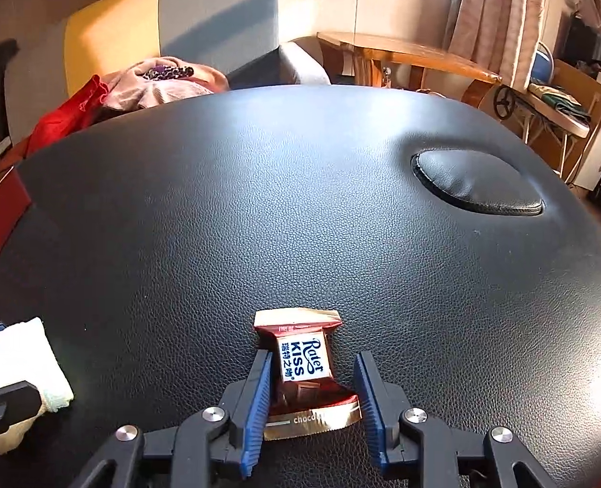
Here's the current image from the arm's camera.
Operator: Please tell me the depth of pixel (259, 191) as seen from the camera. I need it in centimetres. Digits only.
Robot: 21.8
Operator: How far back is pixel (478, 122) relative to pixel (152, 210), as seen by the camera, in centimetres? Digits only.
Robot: 16.6
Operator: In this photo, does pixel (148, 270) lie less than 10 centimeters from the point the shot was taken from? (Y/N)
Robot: N
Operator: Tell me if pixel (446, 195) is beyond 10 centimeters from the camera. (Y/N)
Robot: Y
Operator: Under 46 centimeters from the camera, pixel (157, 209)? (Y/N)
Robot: Y
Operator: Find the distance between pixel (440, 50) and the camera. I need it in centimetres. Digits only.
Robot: 90.9
